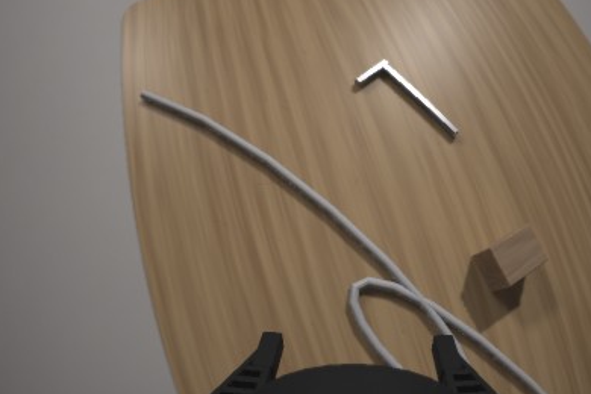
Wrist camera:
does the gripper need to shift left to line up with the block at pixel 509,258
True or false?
false
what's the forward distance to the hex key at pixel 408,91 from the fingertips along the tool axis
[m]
Estimated 0.137 metres.
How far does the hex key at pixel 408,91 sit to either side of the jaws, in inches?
1.3 inches right, roughly.
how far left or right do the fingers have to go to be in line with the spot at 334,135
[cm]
1.6 centimetres left, more or less.
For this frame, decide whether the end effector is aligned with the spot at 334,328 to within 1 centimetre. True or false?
false
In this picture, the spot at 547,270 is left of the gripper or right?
Right, no doubt.
